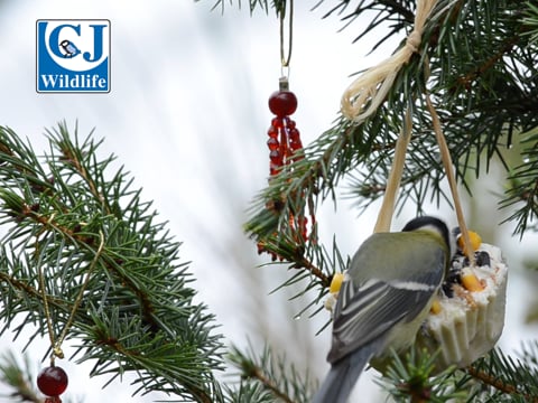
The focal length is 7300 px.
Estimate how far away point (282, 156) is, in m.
4.215
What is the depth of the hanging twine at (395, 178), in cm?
417.5
